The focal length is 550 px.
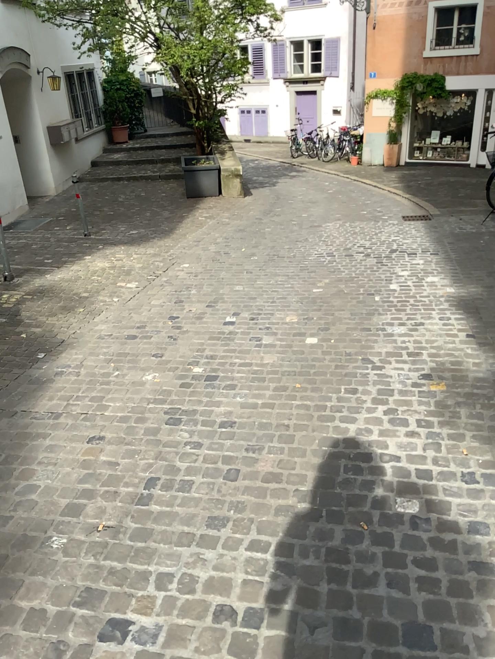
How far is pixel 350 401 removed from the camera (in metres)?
2.98

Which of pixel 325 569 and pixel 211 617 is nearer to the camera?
pixel 211 617

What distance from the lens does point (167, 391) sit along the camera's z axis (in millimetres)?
3232

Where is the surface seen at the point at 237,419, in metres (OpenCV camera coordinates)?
(-0.05, 0.51, 2.88)

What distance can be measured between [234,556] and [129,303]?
121 inches

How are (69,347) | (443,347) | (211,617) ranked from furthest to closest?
(69,347), (443,347), (211,617)

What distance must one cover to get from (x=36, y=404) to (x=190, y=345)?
1117mm

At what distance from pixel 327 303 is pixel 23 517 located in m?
2.92

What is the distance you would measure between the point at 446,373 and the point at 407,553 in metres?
1.48

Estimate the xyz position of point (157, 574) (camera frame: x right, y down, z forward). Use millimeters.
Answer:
(-317, 897, 1944)

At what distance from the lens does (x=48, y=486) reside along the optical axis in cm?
245

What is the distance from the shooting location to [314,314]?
430 centimetres

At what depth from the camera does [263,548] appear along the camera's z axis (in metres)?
2.02

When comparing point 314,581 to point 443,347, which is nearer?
point 314,581

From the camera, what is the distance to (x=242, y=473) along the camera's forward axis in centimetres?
245

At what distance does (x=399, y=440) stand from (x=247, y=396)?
896 mm

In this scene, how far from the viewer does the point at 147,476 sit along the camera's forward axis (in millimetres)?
2477

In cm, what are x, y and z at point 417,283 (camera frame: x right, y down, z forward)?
(153, -35, 488)

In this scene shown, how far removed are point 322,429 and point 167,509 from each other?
88 centimetres

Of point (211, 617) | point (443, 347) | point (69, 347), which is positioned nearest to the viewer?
point (211, 617)

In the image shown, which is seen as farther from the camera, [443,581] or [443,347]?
[443,347]

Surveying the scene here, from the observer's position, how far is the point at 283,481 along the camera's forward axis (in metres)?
2.38

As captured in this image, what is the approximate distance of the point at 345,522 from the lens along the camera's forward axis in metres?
2.12
